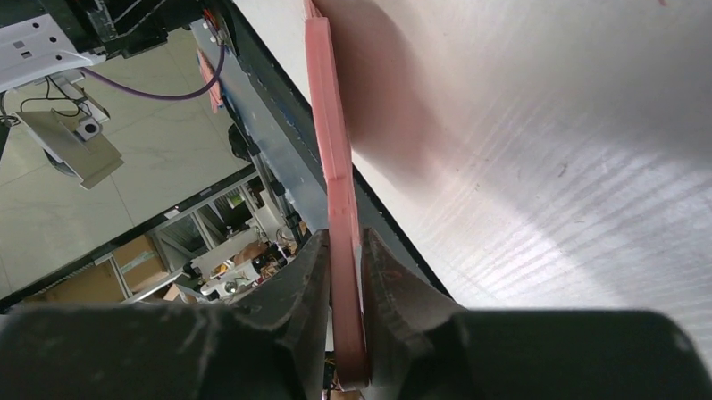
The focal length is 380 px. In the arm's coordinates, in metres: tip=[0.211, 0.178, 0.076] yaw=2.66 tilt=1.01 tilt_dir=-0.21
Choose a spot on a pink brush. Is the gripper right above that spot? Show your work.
Pink brush: at (352, 369)
Spot straight below the gripper: (461, 156)
Offset right in the picture ~ 0.043 m, after correcting for the viewing angle (in raw pixels, the point is left of the landing spot)
Offset up in the picture ~ 0.023 m, after correcting for the viewing angle (in raw pixels, the point is below the landing spot)
Picture right, in the arm's axes = (cos(yaw), sin(yaw)) = (cos(2.66), sin(2.66)) = (-0.886, 0.463)
Picture up, in the arm's axes = (-sin(yaw), cos(yaw)) = (-0.463, -0.886)
Move = offset right * picture right + offset up * picture up = 0.043 * (-0.886, 0.463) + 0.023 * (-0.463, -0.886) = (-0.049, 0.000) m
New position = tip + move = (0.211, 0.178) + (-0.049, 0.000) = (0.162, 0.178) m
Length of the move = sqrt((-0.049)**2 + 0.000**2) = 0.049 m
Lined up (within 0.02 m)? 0.049 >= 0.02, so no
